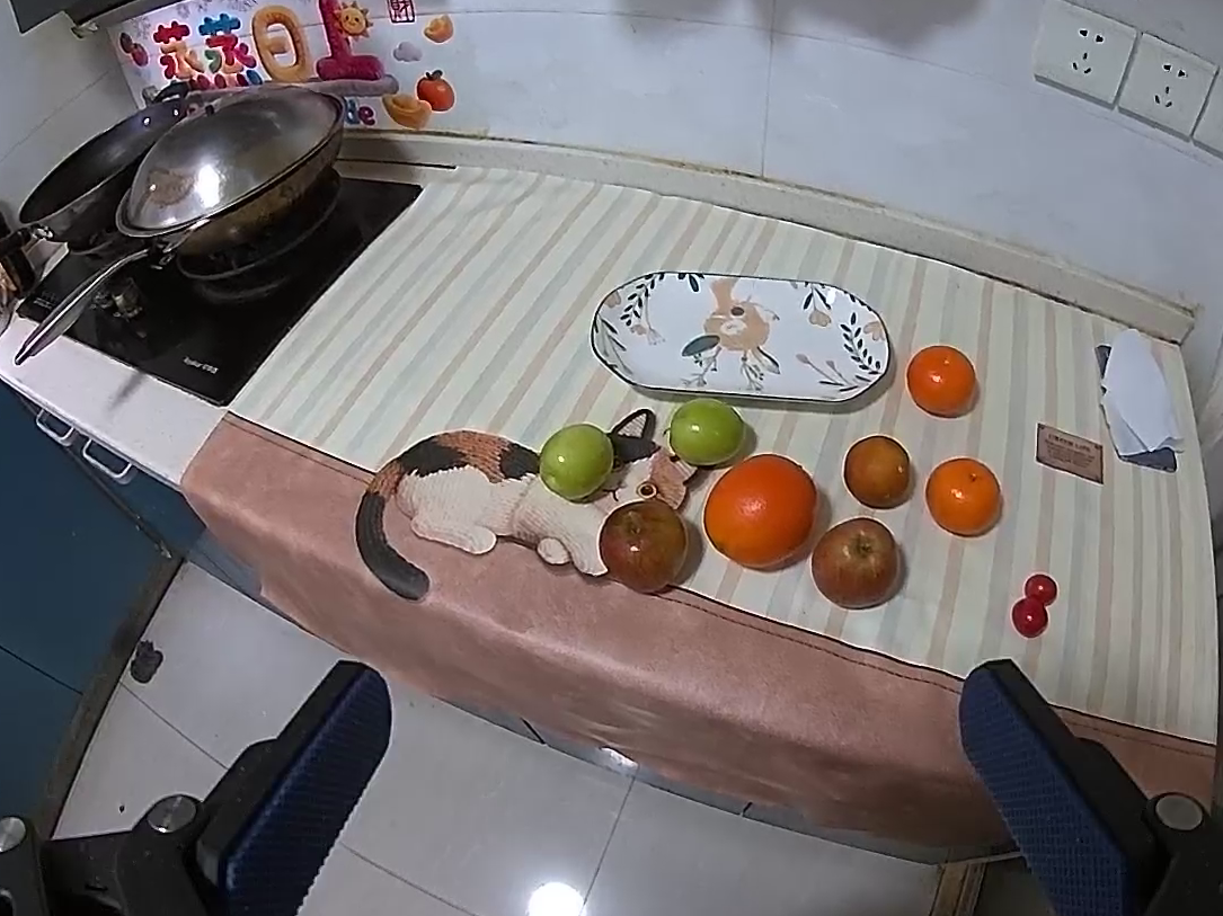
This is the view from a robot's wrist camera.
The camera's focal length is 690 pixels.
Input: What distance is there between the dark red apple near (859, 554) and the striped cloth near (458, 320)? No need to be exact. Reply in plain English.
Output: Measured point to point, the dark red apple near (859, 554) and the striped cloth near (458, 320) are 458 mm apart.
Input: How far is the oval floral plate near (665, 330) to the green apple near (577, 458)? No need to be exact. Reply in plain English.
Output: The direct distance between the oval floral plate near (665, 330) and the green apple near (577, 458) works out to 190 mm.
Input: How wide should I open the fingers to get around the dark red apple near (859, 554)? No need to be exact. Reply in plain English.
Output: The dark red apple near (859, 554) is roughly 63 mm across.
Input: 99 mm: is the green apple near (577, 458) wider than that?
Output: Nope.
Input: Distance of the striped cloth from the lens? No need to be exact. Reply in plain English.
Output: Seen from the camera, the striped cloth lies at a depth of 672 mm.
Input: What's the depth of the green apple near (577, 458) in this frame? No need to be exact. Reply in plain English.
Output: Relative to the camera, the green apple near (577, 458) sits at a depth of 517 mm.
